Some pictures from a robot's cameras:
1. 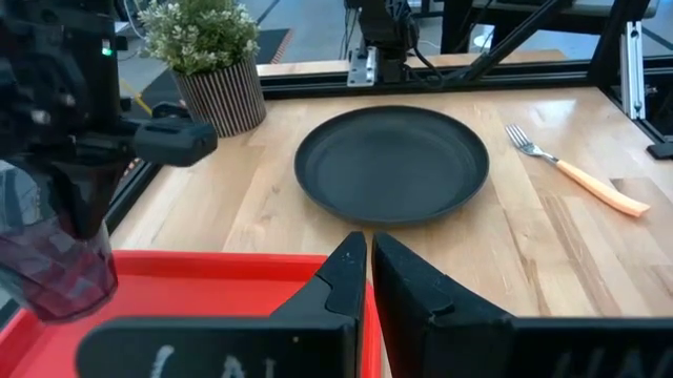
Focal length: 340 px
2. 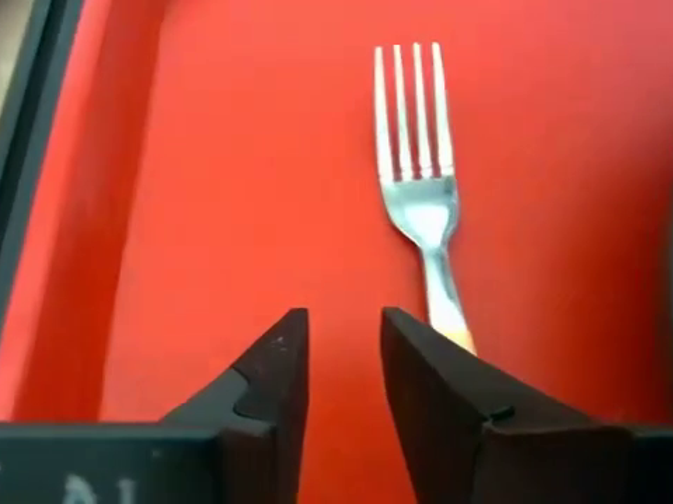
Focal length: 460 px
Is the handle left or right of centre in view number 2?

right

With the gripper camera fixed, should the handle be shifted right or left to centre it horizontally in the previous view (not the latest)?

left

